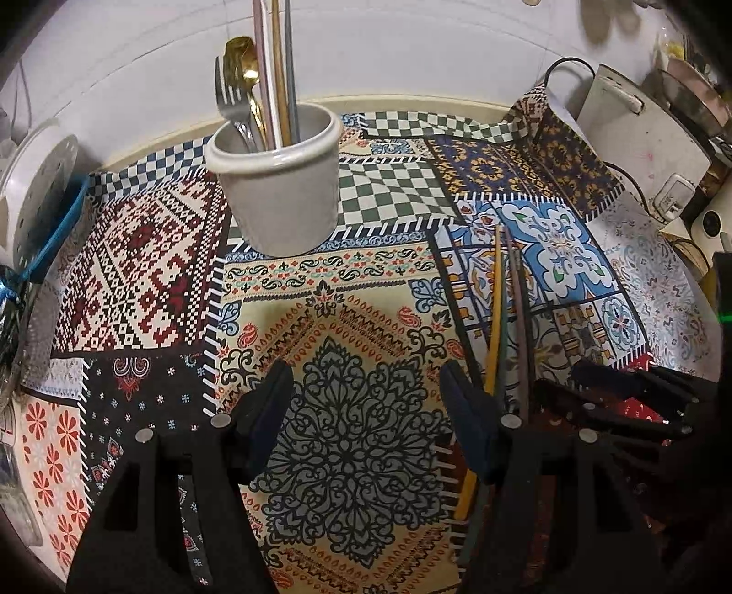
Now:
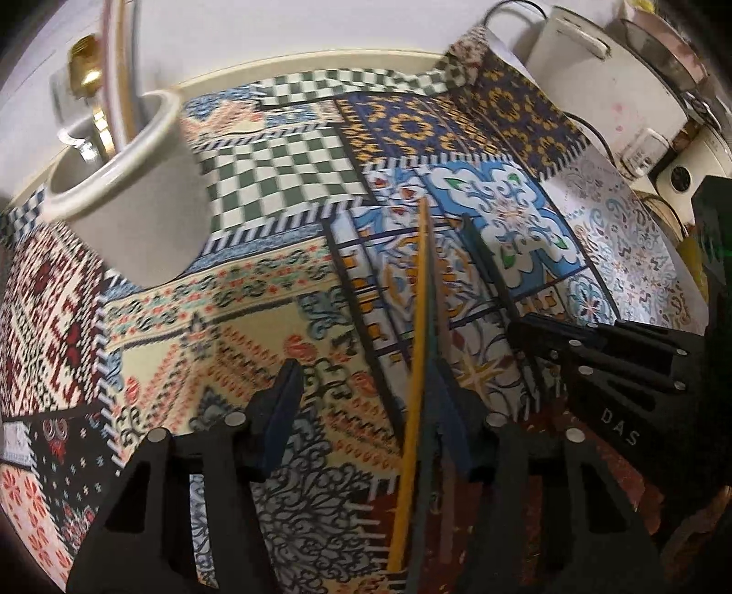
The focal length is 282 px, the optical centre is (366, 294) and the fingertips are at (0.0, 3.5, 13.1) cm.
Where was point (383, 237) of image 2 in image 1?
[470, 248]
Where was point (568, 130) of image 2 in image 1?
[608, 178]
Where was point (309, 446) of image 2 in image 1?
[409, 392]
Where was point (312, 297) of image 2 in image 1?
[419, 282]
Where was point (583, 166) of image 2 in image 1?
[619, 209]
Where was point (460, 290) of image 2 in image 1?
[523, 292]
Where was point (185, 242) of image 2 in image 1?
[318, 228]
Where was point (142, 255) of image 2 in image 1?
[286, 227]
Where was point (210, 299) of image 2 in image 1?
[336, 273]
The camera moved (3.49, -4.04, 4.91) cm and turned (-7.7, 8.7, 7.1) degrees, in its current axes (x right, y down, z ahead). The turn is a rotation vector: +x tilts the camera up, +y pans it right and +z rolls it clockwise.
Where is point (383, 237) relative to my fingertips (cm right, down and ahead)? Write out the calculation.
Same point in image 1: (470, 248)
Lens distortion: too large to triangulate
Depth ≈ 17.3 cm
Right of the camera = (x − centre x) × depth / focal length = (383 − 366) × 17.3 / 282 = 1.0 cm
Down from the camera = (y − centre y) × depth / focal length = (237 − 294) × 17.3 / 282 = -3.5 cm
From the fingertips = (right, down, depth) − fingertips = (1.0, -3.5, 17.3) − (0.0, 3.5, 13.1) = (1.0, -7.0, 4.2) cm
Between the fingers? no
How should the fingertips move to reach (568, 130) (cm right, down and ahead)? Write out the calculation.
Same point in image 1: (608, 178)
Lens distortion: too large to triangulate
Depth ≈ 16.8 cm
Right of the camera ≈ 17.9 cm
Down from the camera ≈ -14.5 cm
From the fingertips = (right, down, depth) − fingertips = (17.9, -14.5, 16.8) − (0.0, 3.5, 13.1) = (17.9, -18.0, 3.7) cm
Between the fingers? no
